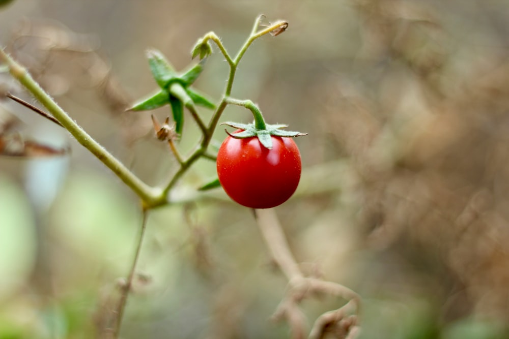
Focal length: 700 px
gripper opening for the ripe red tomato at (x=258, y=171) (centimetres) = 2.1
the green stem at (x=253, y=110) - width (centimetres) = 0.2
true width of the green sepal cluster at (x=171, y=91) (centimetres) = 2.4
distance camera to the plant stem at (x=187, y=103) (centimetres) = 19.2
